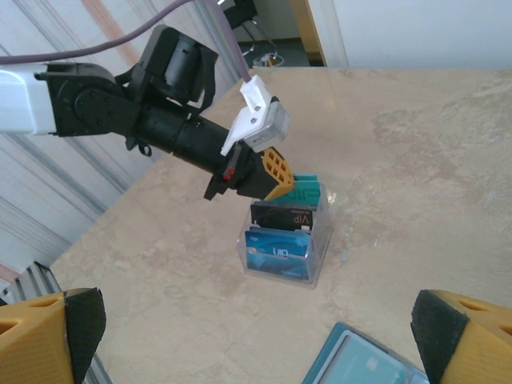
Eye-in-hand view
The fingertips would draw even with the black card after a forward move of 29 centimetres.
Taken left-right from the claw, the black card is located 3 centimetres to the right.
